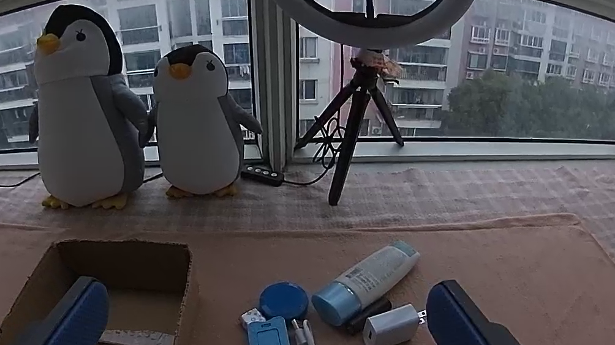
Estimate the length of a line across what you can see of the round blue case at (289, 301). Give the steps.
Real size ≈ 5.1 cm
Endpoints: (259, 296), (309, 305)
Size in the image = √((309 - 259)² + (305 - 296)²) = 51 px
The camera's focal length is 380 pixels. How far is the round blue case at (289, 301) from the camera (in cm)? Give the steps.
Depth = focal length × real size / size in the image = 380 × 5.1 / 51 = 38.0 cm
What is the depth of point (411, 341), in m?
0.322
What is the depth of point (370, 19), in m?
0.420
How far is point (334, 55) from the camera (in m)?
0.574
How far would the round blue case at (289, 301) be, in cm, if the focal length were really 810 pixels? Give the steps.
Depth = focal length × real size / size in the image = 810 × 5.1 / 51 = 81.0 cm
